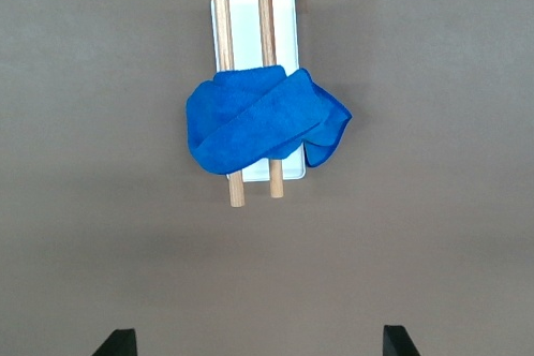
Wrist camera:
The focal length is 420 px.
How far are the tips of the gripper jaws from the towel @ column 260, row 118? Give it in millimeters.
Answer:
Roughly 277 millimetres
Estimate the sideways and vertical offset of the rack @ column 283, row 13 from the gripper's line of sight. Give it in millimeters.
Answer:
Right 3 millimetres / up 236 millimetres
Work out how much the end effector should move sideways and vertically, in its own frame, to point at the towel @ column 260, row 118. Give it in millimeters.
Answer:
Left 18 millimetres / up 98 millimetres
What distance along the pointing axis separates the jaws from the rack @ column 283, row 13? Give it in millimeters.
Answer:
Roughly 381 millimetres
